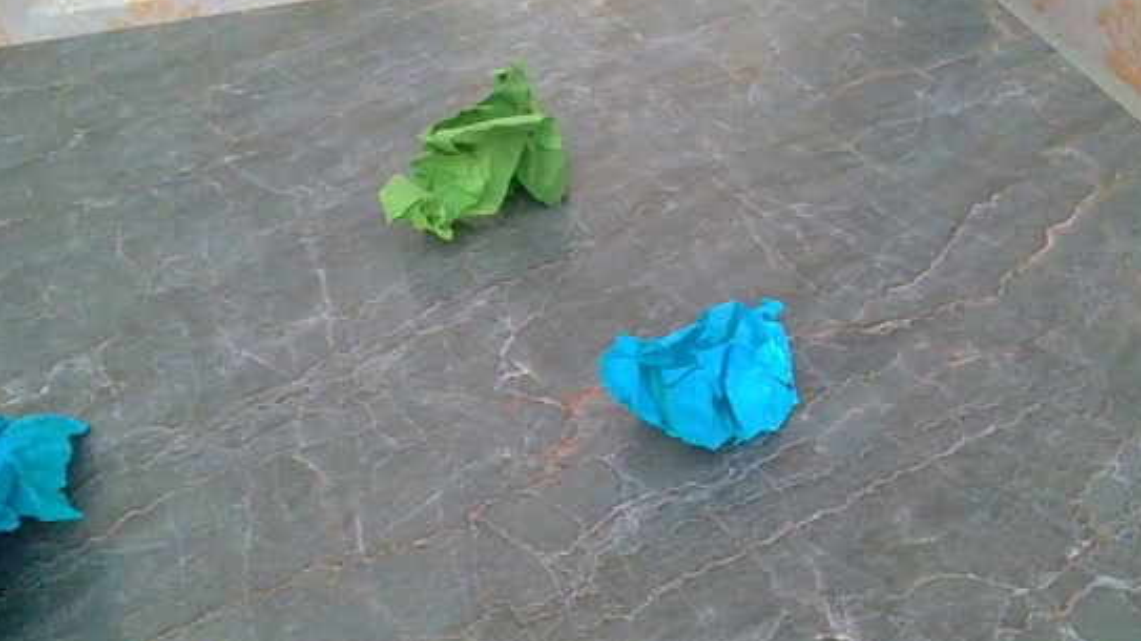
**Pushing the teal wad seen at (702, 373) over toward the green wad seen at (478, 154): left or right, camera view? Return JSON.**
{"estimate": "left"}

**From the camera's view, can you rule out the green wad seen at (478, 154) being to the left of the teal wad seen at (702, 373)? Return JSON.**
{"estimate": "no"}

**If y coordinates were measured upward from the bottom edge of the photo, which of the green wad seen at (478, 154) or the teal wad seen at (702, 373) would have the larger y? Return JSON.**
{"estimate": "the green wad"}

